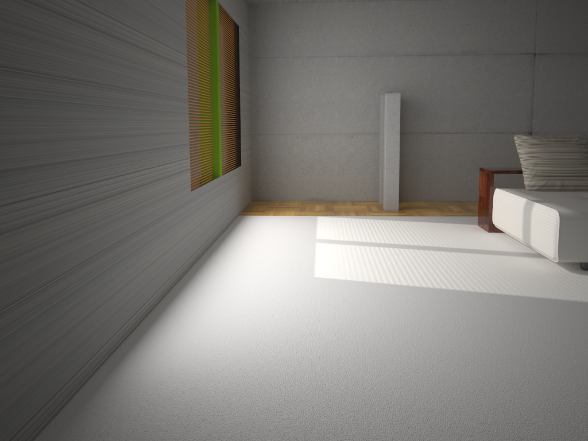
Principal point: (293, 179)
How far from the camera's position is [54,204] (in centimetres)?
218

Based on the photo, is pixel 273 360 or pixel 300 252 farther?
pixel 300 252

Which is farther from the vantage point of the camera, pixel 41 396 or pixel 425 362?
pixel 425 362

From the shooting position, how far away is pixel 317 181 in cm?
828

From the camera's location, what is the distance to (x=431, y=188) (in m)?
8.19

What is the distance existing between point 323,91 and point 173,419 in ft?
21.3

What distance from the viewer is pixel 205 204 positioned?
5.00 m

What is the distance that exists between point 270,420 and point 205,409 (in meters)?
0.30

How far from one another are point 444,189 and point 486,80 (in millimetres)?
1838

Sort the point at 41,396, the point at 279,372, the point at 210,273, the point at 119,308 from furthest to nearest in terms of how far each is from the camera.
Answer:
the point at 210,273
the point at 119,308
the point at 279,372
the point at 41,396

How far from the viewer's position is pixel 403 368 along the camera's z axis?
2605 mm

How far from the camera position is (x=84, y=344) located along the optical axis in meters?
2.46

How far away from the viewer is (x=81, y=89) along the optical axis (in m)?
2.43

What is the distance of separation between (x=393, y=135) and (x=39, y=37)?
567cm

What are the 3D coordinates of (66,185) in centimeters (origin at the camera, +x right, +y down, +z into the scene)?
(-102, 3, 228)

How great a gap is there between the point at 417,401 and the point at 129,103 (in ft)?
7.35

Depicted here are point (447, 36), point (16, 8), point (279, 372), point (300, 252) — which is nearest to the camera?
point (16, 8)

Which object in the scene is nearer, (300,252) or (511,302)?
(511,302)

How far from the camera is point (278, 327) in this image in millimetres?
3138

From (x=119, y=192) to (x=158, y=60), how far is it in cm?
115

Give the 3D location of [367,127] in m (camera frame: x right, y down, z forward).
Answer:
(1.18, -0.84, 8.14)

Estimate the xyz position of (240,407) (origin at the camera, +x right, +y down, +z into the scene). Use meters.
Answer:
(-0.24, 1.01, 2.25)

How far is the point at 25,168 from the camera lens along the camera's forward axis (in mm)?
1968
